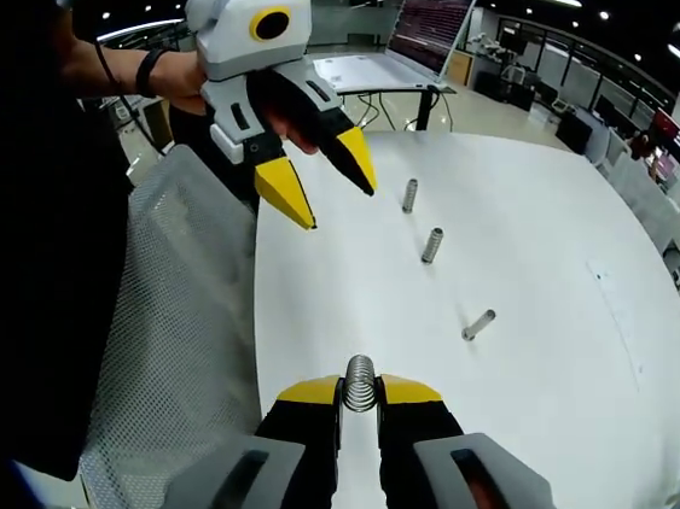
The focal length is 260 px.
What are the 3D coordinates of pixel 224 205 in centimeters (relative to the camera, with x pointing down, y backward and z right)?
(-7.1, -33.5, -16.6)

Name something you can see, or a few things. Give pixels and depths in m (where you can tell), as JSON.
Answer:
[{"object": "small spring", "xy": [359, 376], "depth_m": 0.117}, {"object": "mesh chair", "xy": [176, 335]}]

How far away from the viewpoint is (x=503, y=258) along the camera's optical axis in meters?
0.326

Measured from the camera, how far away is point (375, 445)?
0.633ft

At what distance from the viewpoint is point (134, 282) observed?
0.617 feet

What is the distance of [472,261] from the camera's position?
32.4 centimetres

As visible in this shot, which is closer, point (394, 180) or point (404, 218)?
point (404, 218)

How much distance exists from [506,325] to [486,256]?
4.29 inches

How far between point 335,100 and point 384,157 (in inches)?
13.58

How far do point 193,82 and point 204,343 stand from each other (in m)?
0.261

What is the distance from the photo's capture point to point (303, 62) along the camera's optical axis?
161mm

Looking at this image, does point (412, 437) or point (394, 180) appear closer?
point (412, 437)

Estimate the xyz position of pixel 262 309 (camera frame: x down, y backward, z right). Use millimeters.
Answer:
(64, -289, -92)

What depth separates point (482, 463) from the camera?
4.0cm

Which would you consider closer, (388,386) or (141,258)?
(388,386)

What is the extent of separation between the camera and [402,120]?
2375 mm

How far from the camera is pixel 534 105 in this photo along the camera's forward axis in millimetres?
3214

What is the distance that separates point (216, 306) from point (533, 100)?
564.1 cm
